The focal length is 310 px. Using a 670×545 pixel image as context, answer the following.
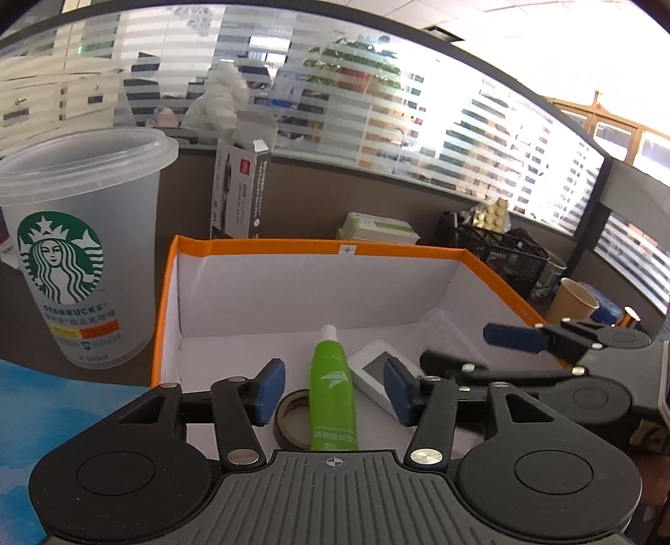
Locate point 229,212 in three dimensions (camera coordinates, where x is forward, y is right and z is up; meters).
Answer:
(0.355, -0.129, 0.093)

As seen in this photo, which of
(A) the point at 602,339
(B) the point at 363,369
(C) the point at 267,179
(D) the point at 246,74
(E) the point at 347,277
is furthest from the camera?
(C) the point at 267,179

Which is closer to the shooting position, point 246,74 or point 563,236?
point 246,74

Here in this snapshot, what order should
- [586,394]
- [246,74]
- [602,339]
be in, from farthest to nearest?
1. [246,74]
2. [602,339]
3. [586,394]

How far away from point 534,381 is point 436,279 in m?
0.205

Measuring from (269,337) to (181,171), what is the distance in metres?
0.252

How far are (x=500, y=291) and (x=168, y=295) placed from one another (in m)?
0.285

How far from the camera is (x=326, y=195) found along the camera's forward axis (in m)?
0.414

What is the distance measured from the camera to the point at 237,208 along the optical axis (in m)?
0.344

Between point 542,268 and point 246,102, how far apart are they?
502 millimetres

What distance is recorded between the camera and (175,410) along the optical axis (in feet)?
0.243

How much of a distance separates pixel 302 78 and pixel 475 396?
387 millimetres

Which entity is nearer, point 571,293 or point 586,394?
point 586,394

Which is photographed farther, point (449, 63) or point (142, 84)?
point (449, 63)

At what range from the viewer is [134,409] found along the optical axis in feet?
0.236

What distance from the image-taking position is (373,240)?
0.405m

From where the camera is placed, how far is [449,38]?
3429 mm

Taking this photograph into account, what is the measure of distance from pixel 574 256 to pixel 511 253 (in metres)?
0.341

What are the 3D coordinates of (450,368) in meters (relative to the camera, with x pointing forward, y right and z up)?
(0.185, 0.072, -0.050)

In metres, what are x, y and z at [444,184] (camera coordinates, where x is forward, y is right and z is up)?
(0.438, 0.165, 0.160)

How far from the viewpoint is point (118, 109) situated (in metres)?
0.288

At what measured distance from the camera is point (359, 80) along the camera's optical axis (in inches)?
13.15

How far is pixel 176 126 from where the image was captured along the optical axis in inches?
12.79
